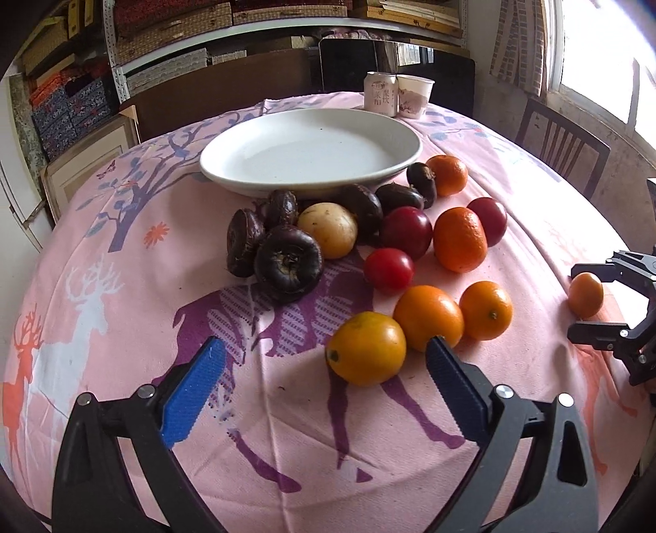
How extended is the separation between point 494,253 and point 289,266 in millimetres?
167

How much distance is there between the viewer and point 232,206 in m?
0.227

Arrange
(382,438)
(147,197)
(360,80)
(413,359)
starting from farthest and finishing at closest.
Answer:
1. (360,80)
2. (147,197)
3. (413,359)
4. (382,438)

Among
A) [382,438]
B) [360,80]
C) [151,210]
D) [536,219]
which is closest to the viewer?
[382,438]

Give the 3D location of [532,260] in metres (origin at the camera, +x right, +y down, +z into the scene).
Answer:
(0.184, -0.008, 0.167)

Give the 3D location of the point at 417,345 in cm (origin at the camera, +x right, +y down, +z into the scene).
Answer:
(4.8, 3.9, 12.0)

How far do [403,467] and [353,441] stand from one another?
29 millimetres

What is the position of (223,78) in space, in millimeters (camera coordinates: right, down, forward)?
(-440, -831, 794)

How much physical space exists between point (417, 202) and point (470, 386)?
0.142m

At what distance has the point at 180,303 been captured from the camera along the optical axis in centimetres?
15.9

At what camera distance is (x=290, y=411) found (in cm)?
11.4

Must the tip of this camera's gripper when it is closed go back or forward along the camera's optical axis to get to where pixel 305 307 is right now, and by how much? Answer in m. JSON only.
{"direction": "forward", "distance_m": 0.026}

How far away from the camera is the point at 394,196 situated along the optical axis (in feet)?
0.580

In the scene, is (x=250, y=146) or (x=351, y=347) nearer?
(x=351, y=347)

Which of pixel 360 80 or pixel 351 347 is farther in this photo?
pixel 360 80

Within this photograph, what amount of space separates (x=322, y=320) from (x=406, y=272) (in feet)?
0.190

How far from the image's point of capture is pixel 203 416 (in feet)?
0.362

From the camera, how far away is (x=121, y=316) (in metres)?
0.151

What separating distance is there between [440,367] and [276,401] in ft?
0.274

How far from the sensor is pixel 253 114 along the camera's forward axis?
428mm

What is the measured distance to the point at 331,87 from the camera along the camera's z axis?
3.000 ft

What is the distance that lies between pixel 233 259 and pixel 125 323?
107 mm

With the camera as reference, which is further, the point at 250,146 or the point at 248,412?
the point at 250,146

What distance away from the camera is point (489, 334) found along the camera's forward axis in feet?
0.377

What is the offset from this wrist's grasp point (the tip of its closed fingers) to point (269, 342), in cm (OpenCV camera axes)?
(-3.2, 0.7, 1.0)

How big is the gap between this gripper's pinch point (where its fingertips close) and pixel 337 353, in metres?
0.025

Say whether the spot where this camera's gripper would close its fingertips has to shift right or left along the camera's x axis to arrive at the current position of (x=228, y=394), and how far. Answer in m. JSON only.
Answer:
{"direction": "left", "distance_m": 0.053}
